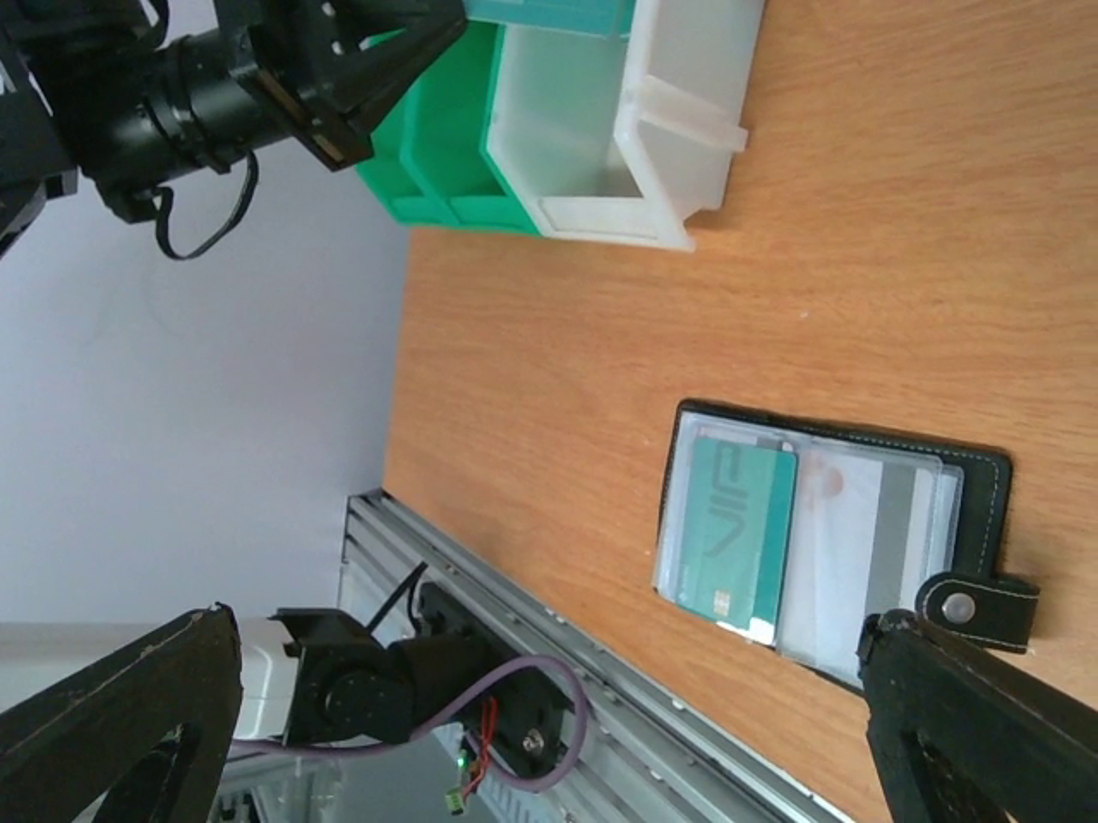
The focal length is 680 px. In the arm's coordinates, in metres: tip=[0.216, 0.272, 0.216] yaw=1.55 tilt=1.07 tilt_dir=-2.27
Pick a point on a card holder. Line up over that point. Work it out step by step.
Card holder: pixel (985, 607)
Going straight down, the gripper lands at: (1082, 562)
Gap right in the image ≈ -0.019 m
Gap up in the image ≈ -0.014 m
Image right, in the arm's axes = (cos(yaw), sin(yaw)) = (cos(1.55), sin(1.55)) = (0.021, 1.000)
Image up, in the arm's axes = (-sin(yaw), cos(yaw)) = (-1.000, 0.021)
Move = gap right × image right + gap up × image up = -0.019 × (0.021, 1.000) + (-0.014) × (-1.000, 0.021) = (0.014, -0.019) m
New position = tip + move = (0.216, 0.272) + (0.014, -0.019) = (0.230, 0.253) m
Distance to move = √(0.014² + (-0.019)²) = 0.024 m
Lined up already (within 0.02 m)? 0.024 ≥ 0.02, so no
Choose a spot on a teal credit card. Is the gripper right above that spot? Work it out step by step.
Teal credit card: pixel (742, 487)
Going straight down, the gripper lands at: (1082, 562)
Gap right in the image ≈ -0.122 m
Gap up in the image ≈ 0.024 m
Image right, in the arm's axes = (cos(yaw), sin(yaw)) = (cos(1.55), sin(1.55)) = (0.021, 1.000)
Image up, in the arm's axes = (-sin(yaw), cos(yaw)) = (-1.000, 0.021)
Move = gap right × image right + gap up × image up = -0.122 × (0.021, 1.000) + 0.024 × (-1.000, 0.021) = (-0.027, -0.121) m
New position = tip + move = (0.216, 0.272) + (-0.027, -0.121) = (0.189, 0.151) m
Distance to move = √((-0.027)² + (-0.121)²) = 0.124 m
Lined up (within 0.02 m)? 0.124 ≥ 0.02, so no
